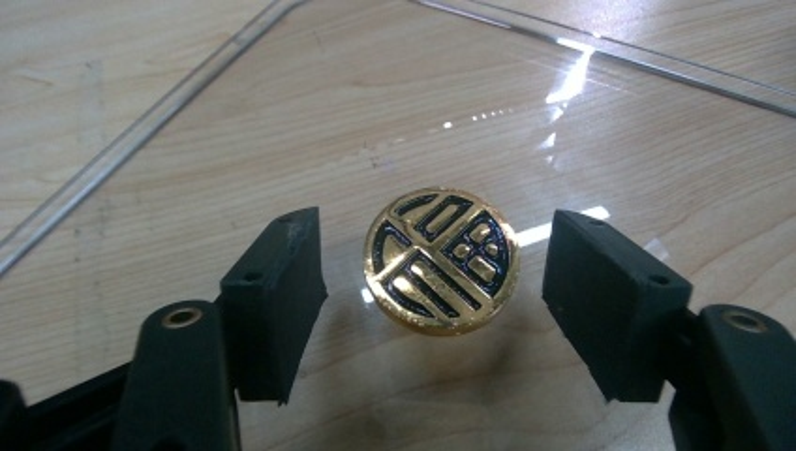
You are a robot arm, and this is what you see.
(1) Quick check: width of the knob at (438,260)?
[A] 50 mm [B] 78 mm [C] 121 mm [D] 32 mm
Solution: [D]
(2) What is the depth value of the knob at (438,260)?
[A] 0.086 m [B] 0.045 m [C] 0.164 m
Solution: [A]
